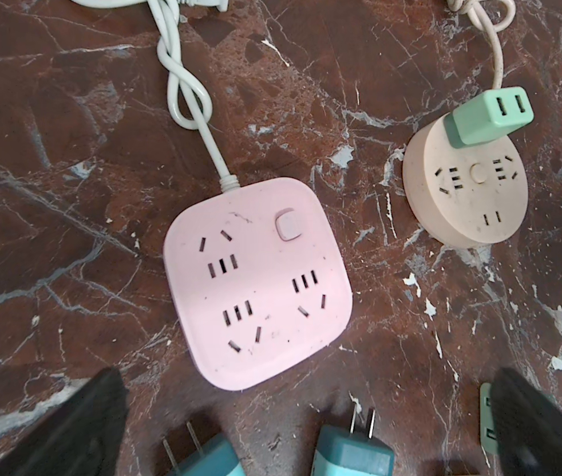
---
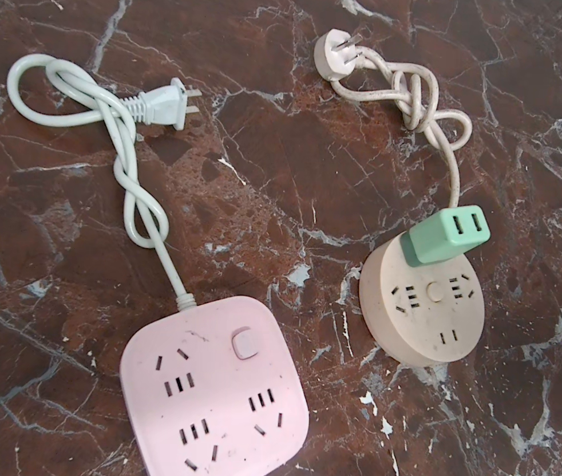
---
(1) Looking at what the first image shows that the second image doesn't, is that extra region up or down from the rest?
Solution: down
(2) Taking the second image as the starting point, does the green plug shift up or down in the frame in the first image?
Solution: up
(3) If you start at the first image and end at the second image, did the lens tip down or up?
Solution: up
